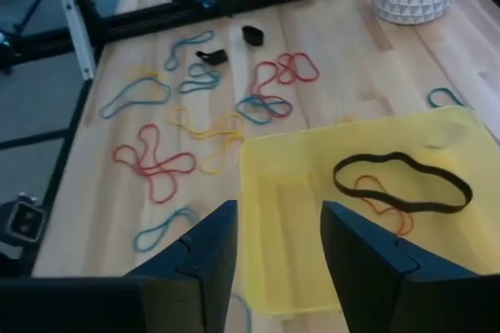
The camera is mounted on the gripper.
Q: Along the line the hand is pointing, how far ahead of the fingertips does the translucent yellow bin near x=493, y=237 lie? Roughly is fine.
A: 16 cm in the pointing direction.
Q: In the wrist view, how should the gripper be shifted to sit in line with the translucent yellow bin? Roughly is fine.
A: Shift 23 cm to the right and 12 cm down.
